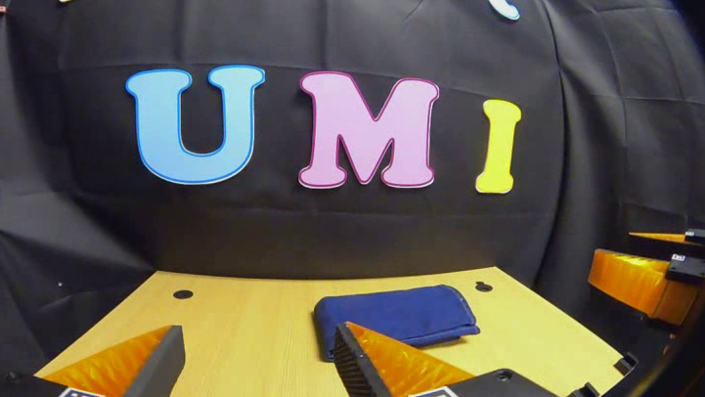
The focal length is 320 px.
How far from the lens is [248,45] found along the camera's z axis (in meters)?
0.586

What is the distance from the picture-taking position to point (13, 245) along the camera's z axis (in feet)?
1.324

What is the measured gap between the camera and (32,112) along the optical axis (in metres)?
0.436

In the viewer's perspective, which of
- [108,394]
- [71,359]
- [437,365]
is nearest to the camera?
[108,394]

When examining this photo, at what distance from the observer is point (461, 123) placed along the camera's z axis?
30.31 inches

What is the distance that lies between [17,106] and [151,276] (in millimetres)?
678

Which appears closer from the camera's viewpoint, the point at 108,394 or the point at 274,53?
the point at 108,394

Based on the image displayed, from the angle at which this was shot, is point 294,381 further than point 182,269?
No

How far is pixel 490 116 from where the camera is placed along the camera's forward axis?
0.795 metres

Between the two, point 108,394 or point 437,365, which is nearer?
point 108,394

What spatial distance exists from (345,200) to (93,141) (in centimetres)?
63.6

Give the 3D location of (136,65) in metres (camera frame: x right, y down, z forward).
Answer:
(-0.461, -0.347, 0.514)

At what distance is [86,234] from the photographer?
594 mm

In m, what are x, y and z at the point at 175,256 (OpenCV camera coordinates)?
(-0.462, 0.186, 0.724)

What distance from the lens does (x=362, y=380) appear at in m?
0.103

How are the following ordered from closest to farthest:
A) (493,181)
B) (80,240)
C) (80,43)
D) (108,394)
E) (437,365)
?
(108,394) < (437,365) < (80,43) < (80,240) < (493,181)

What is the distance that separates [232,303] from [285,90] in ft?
1.895

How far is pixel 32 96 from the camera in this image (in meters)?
0.424

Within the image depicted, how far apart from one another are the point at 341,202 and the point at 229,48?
0.482 metres

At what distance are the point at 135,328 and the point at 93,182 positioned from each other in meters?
0.419

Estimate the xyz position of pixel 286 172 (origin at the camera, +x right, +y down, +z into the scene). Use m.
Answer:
(-0.145, -0.066, 0.686)

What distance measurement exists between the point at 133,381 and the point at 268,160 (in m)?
0.630

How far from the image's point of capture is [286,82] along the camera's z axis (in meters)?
0.631
